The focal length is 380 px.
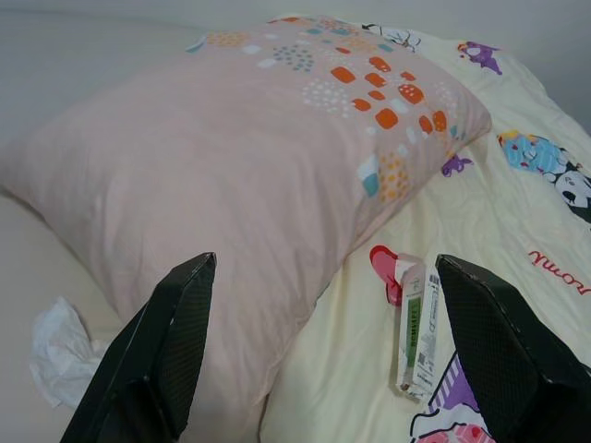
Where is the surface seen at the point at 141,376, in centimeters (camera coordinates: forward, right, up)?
(6.6, -2.7, -2.8)

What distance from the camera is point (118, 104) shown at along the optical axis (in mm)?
389

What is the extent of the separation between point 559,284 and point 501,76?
0.510 meters

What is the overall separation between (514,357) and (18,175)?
1.426ft

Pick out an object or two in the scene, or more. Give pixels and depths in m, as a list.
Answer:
- small green-and-white packet (417, 340): 0.359 m

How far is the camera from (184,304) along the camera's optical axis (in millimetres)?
86

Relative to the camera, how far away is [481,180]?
58.8cm

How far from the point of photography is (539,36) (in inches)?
34.51

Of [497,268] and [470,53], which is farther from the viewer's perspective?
[470,53]

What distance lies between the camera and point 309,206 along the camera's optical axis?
338 millimetres

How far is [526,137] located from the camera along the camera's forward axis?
0.678 m

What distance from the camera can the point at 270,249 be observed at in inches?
12.10

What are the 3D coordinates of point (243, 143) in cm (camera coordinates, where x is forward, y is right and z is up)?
(35.5, -4.8, 7.0)

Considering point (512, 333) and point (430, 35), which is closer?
point (512, 333)

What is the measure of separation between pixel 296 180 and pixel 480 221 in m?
0.320

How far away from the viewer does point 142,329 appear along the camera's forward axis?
0.076 m

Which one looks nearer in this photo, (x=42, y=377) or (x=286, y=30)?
(x=42, y=377)

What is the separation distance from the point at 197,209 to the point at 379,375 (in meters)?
0.230
